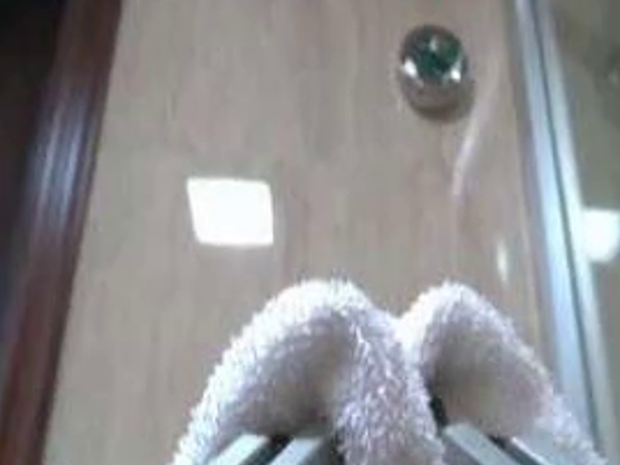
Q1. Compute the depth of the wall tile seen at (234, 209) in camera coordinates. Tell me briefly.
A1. Its depth is about 853 mm.

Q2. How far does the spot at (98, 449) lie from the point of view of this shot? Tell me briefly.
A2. Depth: 758 mm.

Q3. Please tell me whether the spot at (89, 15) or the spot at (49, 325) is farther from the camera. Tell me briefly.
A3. It would be the spot at (89, 15).

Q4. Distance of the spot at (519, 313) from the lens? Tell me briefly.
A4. It's about 811 mm away.

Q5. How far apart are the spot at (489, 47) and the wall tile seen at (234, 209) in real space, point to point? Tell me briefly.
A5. Close to 369 mm.

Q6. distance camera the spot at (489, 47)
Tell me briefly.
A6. It's 955 mm away.

